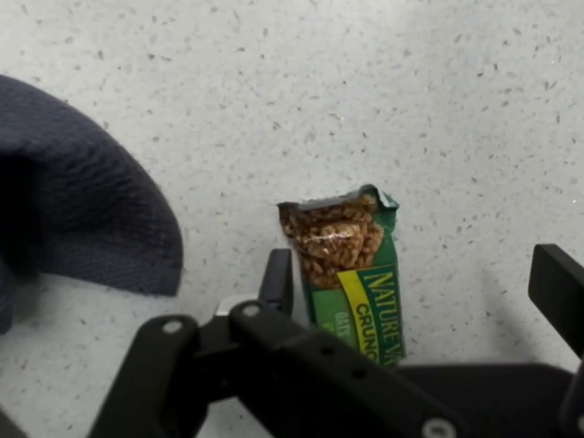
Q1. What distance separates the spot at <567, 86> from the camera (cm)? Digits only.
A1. 18.6

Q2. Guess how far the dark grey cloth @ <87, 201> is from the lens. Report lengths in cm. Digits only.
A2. 17.5

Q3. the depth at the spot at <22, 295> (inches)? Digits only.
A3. 8.2

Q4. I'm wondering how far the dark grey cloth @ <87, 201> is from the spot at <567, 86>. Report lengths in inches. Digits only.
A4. 8.0

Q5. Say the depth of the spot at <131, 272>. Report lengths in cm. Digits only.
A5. 20.1

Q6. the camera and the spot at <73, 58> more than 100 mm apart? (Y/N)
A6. Y.

